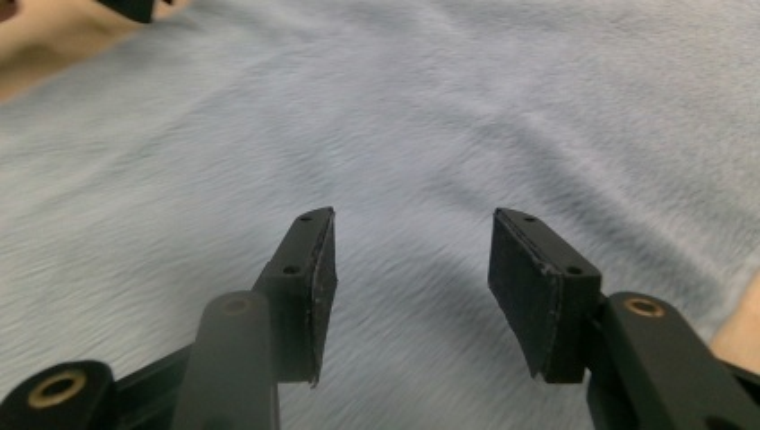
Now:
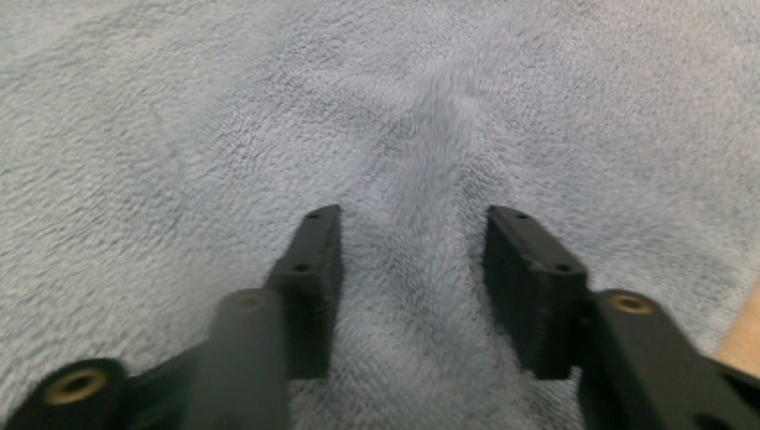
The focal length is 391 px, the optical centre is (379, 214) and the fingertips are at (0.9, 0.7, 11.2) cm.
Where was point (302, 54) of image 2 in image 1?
[406, 81]
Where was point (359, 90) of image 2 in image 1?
[451, 104]
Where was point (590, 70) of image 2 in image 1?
[640, 77]
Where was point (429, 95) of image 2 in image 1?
[506, 106]
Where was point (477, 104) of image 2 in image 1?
[546, 114]
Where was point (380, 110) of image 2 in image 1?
[469, 117]
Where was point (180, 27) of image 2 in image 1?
[314, 66]
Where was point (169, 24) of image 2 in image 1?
[306, 64]
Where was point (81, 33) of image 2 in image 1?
[247, 74]
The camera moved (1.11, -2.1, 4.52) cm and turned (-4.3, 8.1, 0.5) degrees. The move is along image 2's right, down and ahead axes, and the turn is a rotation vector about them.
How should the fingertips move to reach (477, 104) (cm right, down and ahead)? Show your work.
Match in image 1: (546, 114)
Lens distortion: small
With the camera's turn undone = (546, 114) rotated by (4.3, -8.1, -0.5) degrees = (486, 87)
Parallax in y = 87 - 104 = -17 px
Pixels from centre = 87 - 214 = -127 px
Depth = (focal length * move down - pixels from centre * move ahead) / parallax = (391 * (-2.1) - (-127) * 4.52) / (-17) = (-821.1 - (-574.04)) / (-17) = -247.06 / (-17) = 14.5 cm
Right of the camera = (x - centre x) * depth / focal length = (477 - 379) * 14.5 / 391 = 3.6 cm
Down from the camera = (y - centre y) * depth / focal length = (104 - 214) * 14.5 / 391 = -4.1 cm
From the fingertips = (right, down, depth) - fingertips = (3.6, -4.1, 14.5) - (0.9, 0.7, 11.2) = (2.7, -4.8, 3.3) cm
Is that point where the fingertips would close? no
